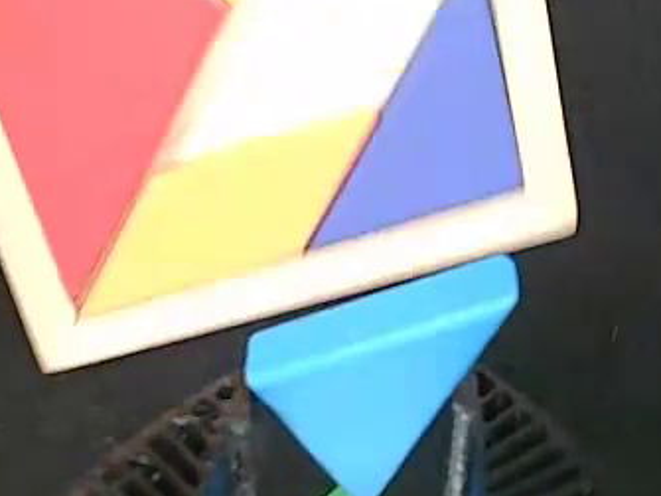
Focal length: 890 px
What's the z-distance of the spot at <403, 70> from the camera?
18.6 centimeters.
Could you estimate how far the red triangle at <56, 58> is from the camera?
17.7 centimeters.
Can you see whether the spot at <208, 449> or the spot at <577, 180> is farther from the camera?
The spot at <577, 180>.
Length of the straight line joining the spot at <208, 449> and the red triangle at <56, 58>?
9.7 centimeters.
